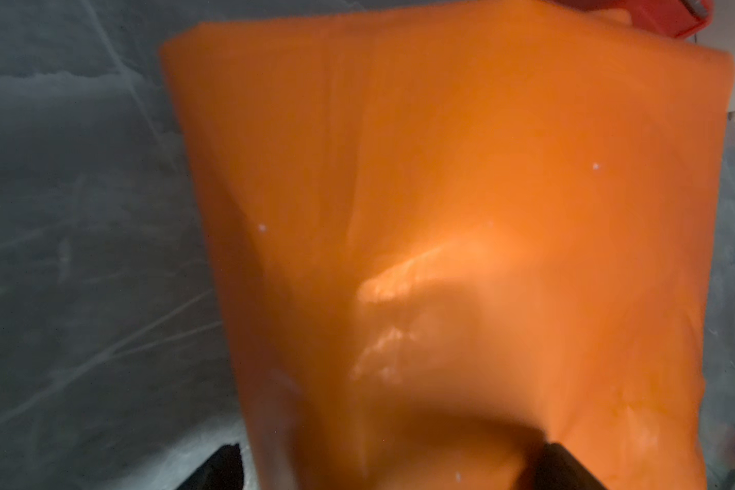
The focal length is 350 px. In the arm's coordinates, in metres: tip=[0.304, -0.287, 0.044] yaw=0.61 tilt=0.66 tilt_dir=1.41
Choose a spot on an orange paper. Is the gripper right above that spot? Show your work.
Orange paper: at (454, 169)
Spot straight below the gripper: (390, 469)
Offset right in the image ≈ -0.003 m
Offset up in the image ≈ 0.068 m
Image right, in the arm's axes = (cos(yaw), sin(yaw)) = (cos(0.61), sin(0.61)) = (0.820, 0.573)
Image up, in the arm's axes = (-sin(yaw), cos(yaw)) = (-0.573, 0.820)
Move = offset right · image right + offset up · image up = -0.003 · (0.820, 0.573) + 0.068 · (-0.573, 0.820) = (-0.041, 0.054) m
Target = tip + move = (0.304, -0.287) + (-0.041, 0.054) = (0.263, -0.233) m
Length of the move = √((-0.041)² + 0.054²) = 0.068 m
Lined up (within 0.02 m)? 0.068 ≥ 0.02, so no
